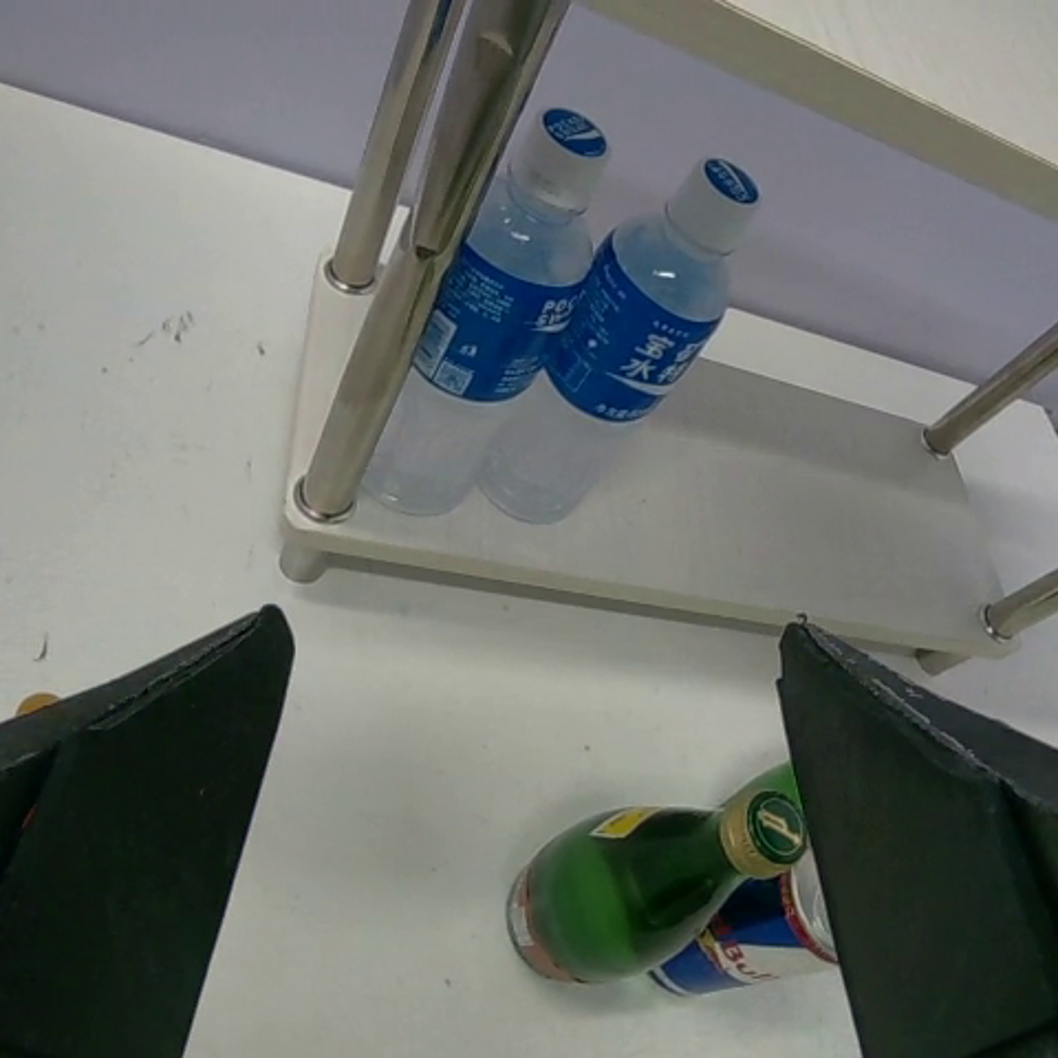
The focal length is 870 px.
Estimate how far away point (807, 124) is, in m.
0.640
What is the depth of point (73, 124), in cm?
56.6
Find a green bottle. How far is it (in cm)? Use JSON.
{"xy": [629, 882], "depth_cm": 33.7}
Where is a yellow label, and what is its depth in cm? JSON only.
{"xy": [620, 825], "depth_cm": 35.9}
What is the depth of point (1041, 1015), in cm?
6.7
